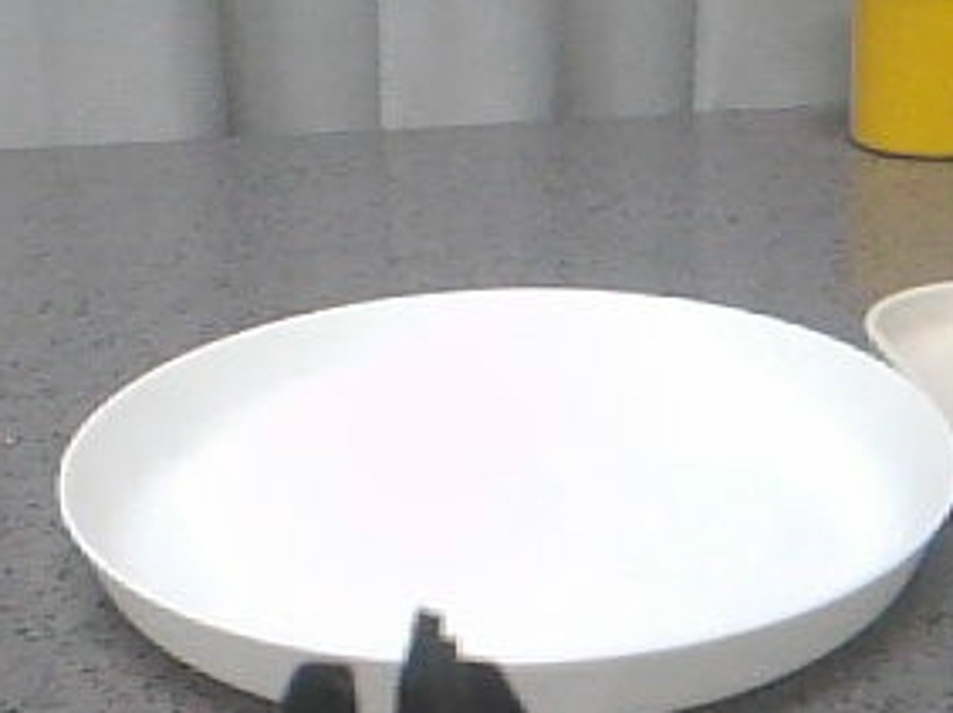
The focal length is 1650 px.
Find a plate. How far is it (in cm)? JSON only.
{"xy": [647, 501], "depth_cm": 36.0}
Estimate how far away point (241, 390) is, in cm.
41.0
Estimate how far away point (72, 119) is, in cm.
70.7
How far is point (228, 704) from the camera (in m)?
0.297
